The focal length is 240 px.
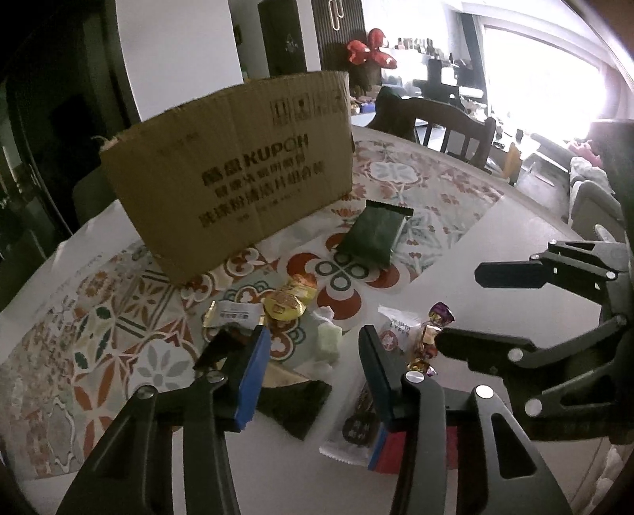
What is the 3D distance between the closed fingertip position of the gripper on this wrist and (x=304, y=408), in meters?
0.048

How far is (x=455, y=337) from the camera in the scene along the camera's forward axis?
101mm

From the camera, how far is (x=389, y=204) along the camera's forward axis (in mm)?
242

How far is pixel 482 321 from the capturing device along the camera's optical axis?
0.154 m

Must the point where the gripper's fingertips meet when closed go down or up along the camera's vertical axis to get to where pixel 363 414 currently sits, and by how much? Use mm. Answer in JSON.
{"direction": "down", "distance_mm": 44}

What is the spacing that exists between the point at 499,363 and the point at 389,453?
0.231ft

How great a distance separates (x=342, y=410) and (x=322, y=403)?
13mm

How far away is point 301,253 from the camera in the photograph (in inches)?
8.92

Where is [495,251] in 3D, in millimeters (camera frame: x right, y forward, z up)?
(186, 199, 19)

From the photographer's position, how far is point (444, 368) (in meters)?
0.136

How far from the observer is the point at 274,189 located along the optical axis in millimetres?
216

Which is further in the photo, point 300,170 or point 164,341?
point 300,170

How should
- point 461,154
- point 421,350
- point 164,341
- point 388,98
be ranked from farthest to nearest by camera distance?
point 388,98 → point 461,154 → point 164,341 → point 421,350

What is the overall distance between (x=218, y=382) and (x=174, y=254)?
154mm

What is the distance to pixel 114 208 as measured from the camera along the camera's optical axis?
16.29 inches

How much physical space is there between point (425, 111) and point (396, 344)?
2.045 ft

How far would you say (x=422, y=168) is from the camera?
32.6 cm

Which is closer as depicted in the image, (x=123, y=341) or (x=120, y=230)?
(x=123, y=341)

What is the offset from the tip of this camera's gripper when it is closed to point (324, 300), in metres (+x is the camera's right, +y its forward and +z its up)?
(0.008, 0.057, 0.010)

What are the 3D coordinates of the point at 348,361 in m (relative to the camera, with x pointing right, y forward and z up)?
(0.023, 0.152, -0.061)

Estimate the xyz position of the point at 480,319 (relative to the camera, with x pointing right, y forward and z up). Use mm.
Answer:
(129, 156, -39)

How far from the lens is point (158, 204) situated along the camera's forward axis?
153 millimetres

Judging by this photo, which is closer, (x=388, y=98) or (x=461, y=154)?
(x=461, y=154)

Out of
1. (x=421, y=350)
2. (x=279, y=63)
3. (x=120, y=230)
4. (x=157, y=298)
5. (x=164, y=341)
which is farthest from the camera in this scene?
(x=279, y=63)

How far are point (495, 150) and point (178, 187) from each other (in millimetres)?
2003

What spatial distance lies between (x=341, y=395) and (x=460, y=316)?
107 mm

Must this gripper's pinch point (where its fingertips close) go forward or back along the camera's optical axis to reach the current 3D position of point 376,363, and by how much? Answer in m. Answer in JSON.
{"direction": "back", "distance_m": 0.043}
